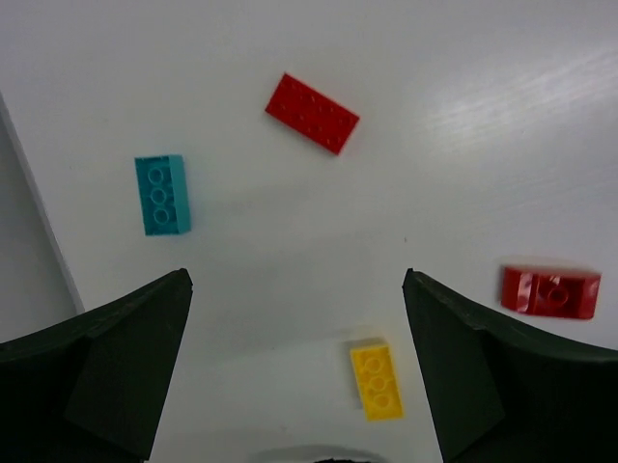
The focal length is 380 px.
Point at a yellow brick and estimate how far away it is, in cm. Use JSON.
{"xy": [377, 379], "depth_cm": 29.9}
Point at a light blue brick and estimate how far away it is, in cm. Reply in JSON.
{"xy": [162, 194], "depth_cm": 30.0}
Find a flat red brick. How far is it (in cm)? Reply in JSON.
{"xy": [312, 113], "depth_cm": 27.0}
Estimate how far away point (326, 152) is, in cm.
29.0
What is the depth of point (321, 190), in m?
0.296
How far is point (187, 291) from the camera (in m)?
0.147
